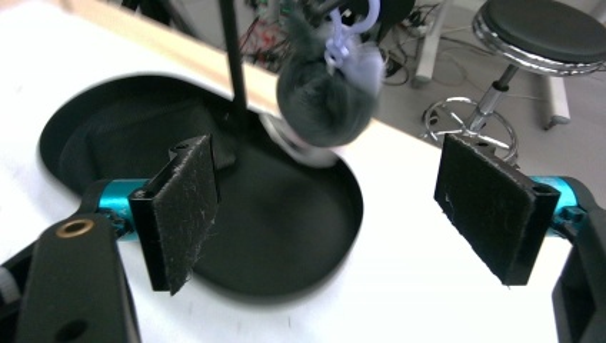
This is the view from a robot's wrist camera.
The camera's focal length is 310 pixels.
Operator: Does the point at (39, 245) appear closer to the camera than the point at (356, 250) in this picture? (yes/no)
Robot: Yes
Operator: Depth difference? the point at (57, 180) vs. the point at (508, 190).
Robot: Approx. 18.0cm
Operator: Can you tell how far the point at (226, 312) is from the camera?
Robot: Approx. 22.0cm
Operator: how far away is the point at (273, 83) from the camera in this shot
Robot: Approx. 38.1cm
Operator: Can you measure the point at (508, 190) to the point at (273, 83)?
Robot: Approx. 33.5cm
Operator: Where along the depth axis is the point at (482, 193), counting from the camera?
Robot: Approx. 8.7cm
